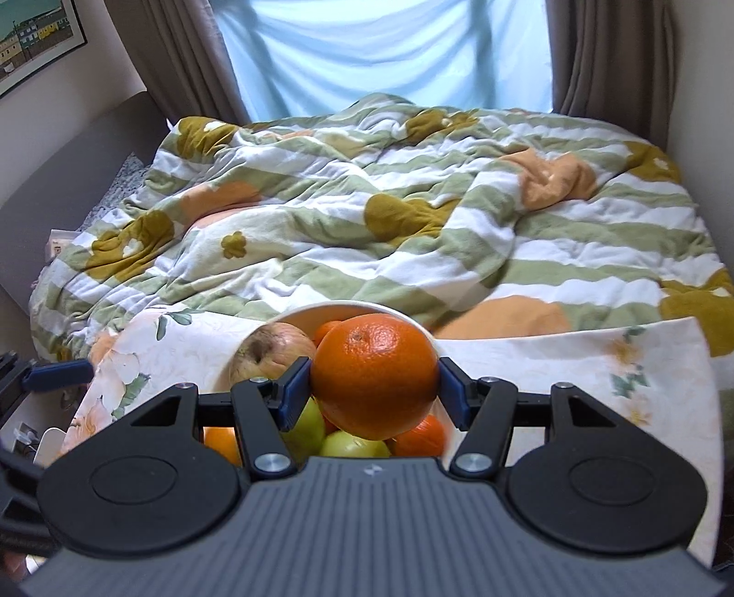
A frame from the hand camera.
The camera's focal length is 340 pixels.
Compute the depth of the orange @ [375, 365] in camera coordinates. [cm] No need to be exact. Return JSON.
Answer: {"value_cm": 11}
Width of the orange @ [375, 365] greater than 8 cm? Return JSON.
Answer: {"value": false}
